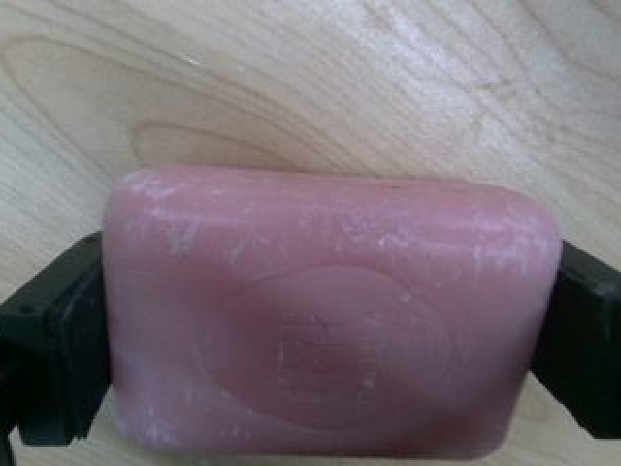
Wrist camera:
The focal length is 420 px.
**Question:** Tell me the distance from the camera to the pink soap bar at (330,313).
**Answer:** 6.5 centimeters

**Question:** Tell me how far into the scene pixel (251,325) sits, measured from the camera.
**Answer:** 6.5 centimeters

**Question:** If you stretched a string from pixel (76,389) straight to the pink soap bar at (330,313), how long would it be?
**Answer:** 4.1 centimeters

